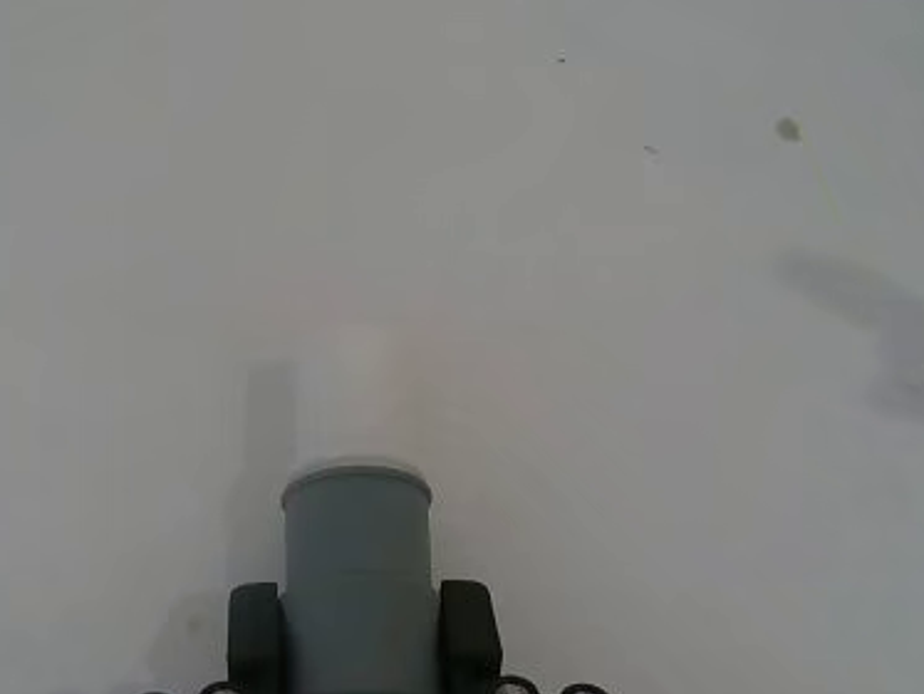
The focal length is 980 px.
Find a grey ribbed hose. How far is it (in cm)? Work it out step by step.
Location: (357, 529)
Endpoints: (291, 644), (434, 638)
Size in the image = √((434 − 291)² + (644 − 638)²) = 143 px
Physical size ≈ 2.5 cm
Depth = focal length × physical size ÷ size in the image = 980 × 2.5 ÷ 143 = 17.1 cm
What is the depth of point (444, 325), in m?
0.226
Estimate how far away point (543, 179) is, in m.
0.240
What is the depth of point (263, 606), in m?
0.172
